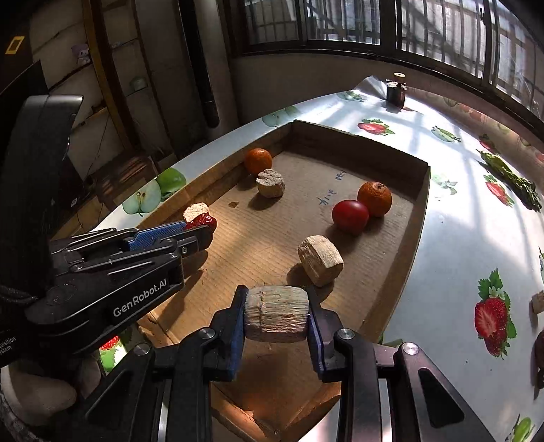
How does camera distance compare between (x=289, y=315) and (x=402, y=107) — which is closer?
(x=289, y=315)

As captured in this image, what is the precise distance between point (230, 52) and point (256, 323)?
2.077m

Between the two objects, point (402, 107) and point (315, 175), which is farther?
point (402, 107)

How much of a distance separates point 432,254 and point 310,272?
124 millimetres

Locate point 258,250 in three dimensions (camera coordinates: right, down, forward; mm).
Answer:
(-11, 25, 184)

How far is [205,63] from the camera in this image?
1298 millimetres

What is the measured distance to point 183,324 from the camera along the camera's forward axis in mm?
144

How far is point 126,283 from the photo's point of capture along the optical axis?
7.3 cm

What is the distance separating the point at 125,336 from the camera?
0.134m

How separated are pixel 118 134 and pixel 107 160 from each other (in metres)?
0.260

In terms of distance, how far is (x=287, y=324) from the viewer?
3.54 inches

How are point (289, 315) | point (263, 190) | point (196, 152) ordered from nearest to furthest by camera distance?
point (289, 315) → point (263, 190) → point (196, 152)

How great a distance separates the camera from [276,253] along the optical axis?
0.180 metres

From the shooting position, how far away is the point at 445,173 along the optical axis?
0.797ft

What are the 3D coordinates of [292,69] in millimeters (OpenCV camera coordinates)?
(144, -1091, 1279)

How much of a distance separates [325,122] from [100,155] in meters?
1.919

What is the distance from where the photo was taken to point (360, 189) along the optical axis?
19.4 centimetres

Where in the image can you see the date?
[206,221]
